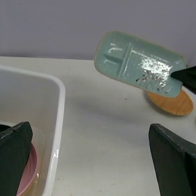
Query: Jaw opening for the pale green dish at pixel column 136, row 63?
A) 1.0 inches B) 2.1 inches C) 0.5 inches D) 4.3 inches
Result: D) 4.3 inches
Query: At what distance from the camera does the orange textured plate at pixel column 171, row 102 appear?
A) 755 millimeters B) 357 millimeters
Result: A) 755 millimeters
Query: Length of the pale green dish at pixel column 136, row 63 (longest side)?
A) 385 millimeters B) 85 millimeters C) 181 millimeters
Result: C) 181 millimeters
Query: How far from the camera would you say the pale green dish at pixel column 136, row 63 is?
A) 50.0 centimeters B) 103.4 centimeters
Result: A) 50.0 centimeters
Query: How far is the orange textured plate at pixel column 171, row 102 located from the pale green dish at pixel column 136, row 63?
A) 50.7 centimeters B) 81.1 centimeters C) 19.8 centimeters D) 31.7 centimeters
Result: D) 31.7 centimeters
